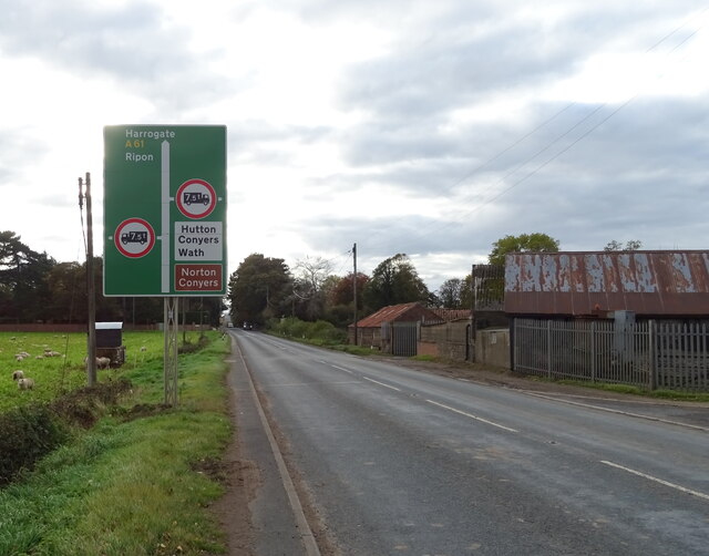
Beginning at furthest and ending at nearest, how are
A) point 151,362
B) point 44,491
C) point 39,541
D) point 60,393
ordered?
1. point 151,362
2. point 60,393
3. point 44,491
4. point 39,541

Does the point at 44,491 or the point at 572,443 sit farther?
the point at 572,443

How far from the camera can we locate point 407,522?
21.5ft

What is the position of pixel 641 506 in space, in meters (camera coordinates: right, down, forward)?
(2.99, 2.38, 6.94)

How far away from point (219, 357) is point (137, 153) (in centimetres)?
2755

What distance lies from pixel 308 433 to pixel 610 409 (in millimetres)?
7922

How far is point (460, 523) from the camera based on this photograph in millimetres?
6461

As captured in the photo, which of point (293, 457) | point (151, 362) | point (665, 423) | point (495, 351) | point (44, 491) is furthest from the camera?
point (151, 362)

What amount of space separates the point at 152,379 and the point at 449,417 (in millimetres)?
14402

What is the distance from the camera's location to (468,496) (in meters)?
7.48

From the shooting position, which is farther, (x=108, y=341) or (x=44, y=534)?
(x=108, y=341)

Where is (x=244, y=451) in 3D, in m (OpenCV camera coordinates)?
(-1.75, 2.75, 10.60)

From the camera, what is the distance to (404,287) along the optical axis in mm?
79938

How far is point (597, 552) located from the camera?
5.58 metres

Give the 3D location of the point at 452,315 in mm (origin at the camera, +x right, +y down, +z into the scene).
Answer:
(9543, 3612, 65062)

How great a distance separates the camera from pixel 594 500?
7223 millimetres

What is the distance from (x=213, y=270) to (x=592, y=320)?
16.6 metres

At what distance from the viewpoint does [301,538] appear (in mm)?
6031

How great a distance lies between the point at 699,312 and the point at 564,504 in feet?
71.4

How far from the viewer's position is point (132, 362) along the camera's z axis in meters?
37.8

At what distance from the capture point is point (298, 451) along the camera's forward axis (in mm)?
10680

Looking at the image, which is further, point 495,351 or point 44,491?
point 495,351

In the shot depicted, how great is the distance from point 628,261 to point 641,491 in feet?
74.5
